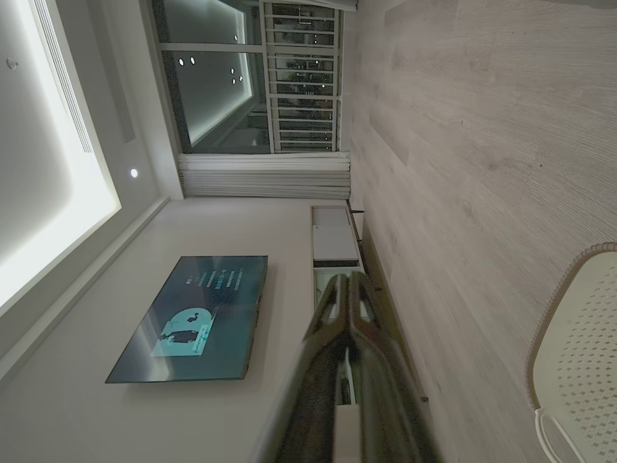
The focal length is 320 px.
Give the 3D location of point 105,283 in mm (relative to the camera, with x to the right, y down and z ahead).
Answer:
(-1658, 433, 2822)

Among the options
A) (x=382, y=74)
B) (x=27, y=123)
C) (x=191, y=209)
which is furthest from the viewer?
(x=191, y=209)

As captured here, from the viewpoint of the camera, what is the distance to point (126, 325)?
2.359 meters

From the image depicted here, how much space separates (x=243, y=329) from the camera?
2.134 meters

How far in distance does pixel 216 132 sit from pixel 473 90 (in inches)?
167.30

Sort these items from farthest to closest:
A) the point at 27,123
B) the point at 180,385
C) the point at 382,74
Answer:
1. the point at 27,123
2. the point at 382,74
3. the point at 180,385

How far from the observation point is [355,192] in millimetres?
3736

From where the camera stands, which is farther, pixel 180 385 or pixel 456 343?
pixel 180 385

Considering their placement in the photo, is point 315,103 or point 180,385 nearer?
point 180,385

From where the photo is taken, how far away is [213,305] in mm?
2365

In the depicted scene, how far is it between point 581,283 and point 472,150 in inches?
25.92

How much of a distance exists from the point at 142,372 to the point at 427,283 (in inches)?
64.77

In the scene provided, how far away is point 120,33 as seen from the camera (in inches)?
149.94

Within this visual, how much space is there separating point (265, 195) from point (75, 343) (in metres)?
2.565

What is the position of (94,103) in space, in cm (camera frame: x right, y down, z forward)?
(-219.7, -132.7, 353.7)

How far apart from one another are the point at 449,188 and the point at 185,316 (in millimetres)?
1920

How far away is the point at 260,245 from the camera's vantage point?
10.708ft

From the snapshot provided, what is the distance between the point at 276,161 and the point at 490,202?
138.17 inches

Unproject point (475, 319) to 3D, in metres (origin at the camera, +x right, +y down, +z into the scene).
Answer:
(0.526, 0.278, 0.954)

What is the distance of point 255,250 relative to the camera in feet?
10.418

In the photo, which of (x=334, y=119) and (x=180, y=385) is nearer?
(x=180, y=385)

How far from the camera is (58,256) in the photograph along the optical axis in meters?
2.802

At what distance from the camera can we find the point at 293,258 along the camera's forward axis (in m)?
3.042
